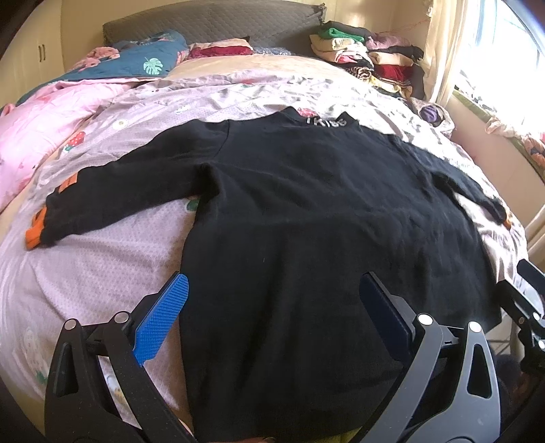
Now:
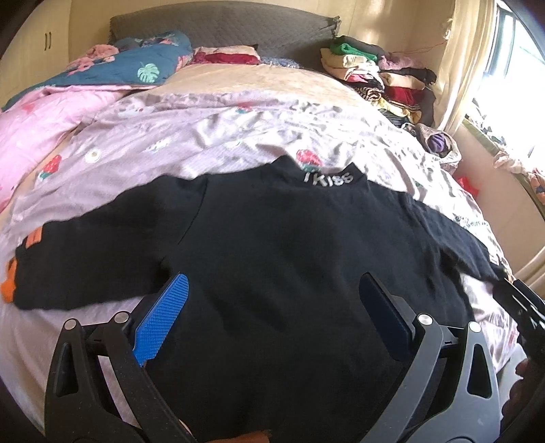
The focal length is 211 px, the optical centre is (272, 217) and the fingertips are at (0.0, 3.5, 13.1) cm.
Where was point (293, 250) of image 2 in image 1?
[304, 161]
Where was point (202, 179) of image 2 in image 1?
[225, 123]
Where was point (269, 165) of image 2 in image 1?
[277, 113]
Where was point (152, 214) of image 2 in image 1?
[188, 143]
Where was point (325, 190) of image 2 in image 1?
[324, 128]
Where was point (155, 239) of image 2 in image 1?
[192, 158]
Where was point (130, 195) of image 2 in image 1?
[167, 135]
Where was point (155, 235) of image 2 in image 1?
[192, 155]
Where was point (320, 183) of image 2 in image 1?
[319, 124]
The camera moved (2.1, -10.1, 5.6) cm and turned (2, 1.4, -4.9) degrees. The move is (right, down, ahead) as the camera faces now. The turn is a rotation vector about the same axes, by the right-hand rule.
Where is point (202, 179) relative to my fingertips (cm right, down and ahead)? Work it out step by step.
Match in image 1: (225, 123)
Lens distortion: too large to triangulate
Estimated depth ≈ 27.0 cm
Right of the camera ≈ -9.4 cm
Down from the camera ≈ -5.1 cm
Offset = (right, down, depth) - fingertips = (-9.4, -5.1, 27.0) - (0.0, 3.5, 13.1) = (-9.4, -8.6, 13.9) cm
Is that point where the fingertips would close? no
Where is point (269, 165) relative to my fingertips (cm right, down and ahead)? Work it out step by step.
Match in image 1: (277, 113)
Lens distortion: too large to triangulate
Estimated depth ≈ 31.1 cm
Right of the camera ≈ -0.4 cm
Down from the camera ≈ -7.9 cm
Offset = (right, down, depth) - fingertips = (-0.4, -7.9, 31.1) - (0.0, 3.5, 13.1) = (-0.4, -11.4, 18.0) cm
Is that point where the fingertips would close? no
